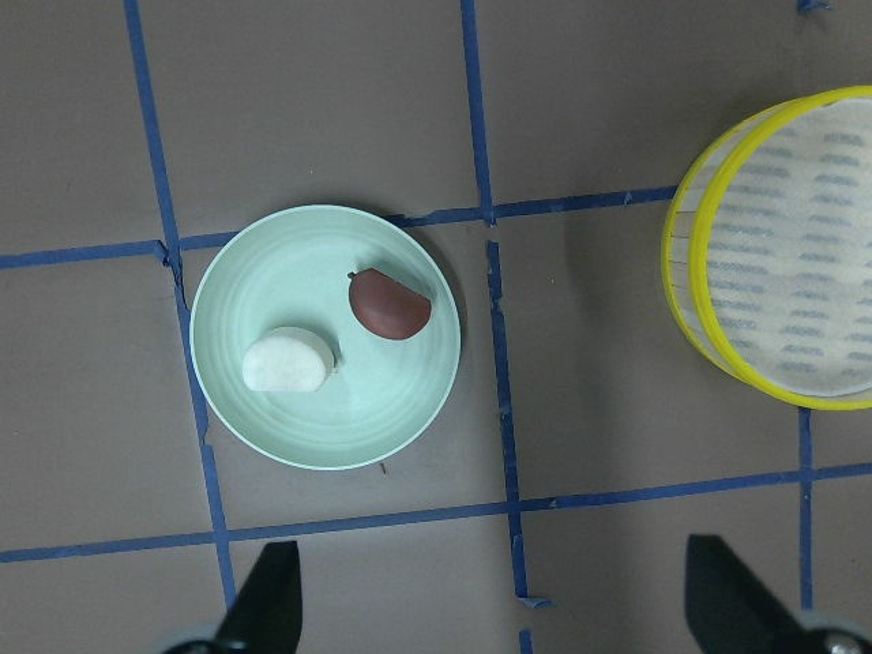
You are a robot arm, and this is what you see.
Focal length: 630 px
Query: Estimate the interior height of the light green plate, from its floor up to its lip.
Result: 0.9 inches
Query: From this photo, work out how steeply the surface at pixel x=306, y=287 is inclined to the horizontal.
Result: 2°
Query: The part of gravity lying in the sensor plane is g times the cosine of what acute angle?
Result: 81°
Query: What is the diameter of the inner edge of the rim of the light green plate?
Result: 7.5 inches
